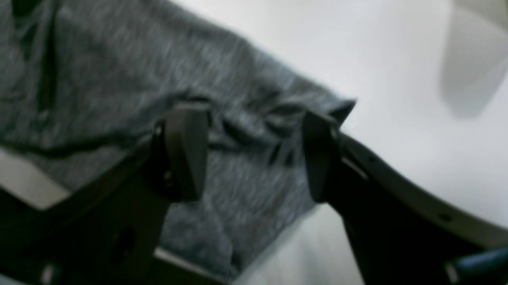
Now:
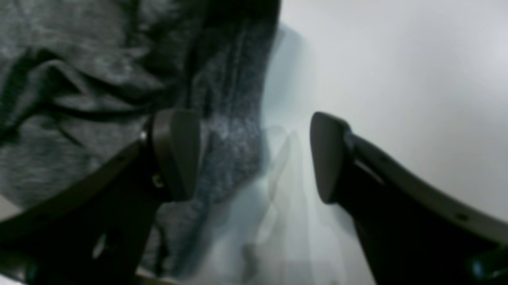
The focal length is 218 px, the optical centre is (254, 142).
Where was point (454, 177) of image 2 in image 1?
hidden
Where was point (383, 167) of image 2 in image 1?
on the gripper
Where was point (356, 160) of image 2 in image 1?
on the gripper
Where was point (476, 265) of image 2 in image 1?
on the gripper
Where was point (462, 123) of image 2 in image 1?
hidden
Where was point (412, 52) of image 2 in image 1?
[354, 128]
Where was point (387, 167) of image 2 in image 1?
on the gripper
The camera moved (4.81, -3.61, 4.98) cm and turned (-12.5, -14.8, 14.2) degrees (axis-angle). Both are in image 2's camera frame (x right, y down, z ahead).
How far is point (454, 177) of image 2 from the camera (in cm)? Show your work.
Same point in image 1: hidden, so can't triangulate
Depth ≈ 13.8 cm
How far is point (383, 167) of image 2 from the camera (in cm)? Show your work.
Same point in image 1: it moves with the camera, so can't triangulate
Depth ≈ 6.8 cm
